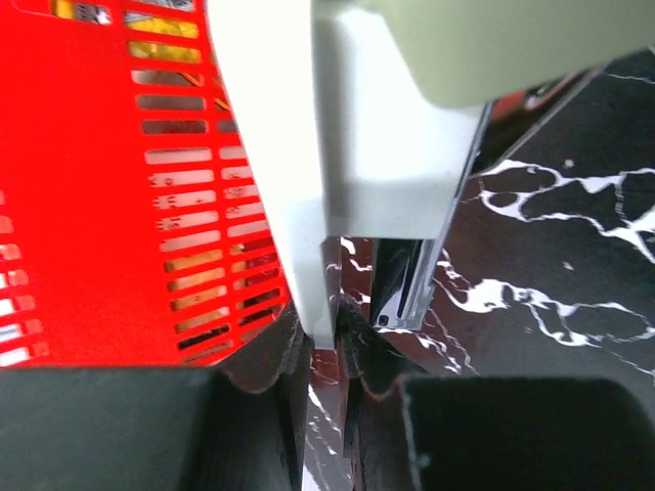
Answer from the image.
In terms of distance from the camera, does pixel (x=440, y=148) exceed pixel (x=8, y=306)? Format: JSON
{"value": false}
Looking at this photo, what's the depth of pixel (x=214, y=197)? Give it in cm. Roughly is fine. Format: JSON
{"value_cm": 29}
I want to know how far pixel (x=22, y=35) is from the camera. Give it in cm. Roughly is fine. Format: JSON
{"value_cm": 20}
What's the camera depth reading for pixel (x=570, y=433)? Give it in cm. Roughly is fine. Format: JSON
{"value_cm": 3}
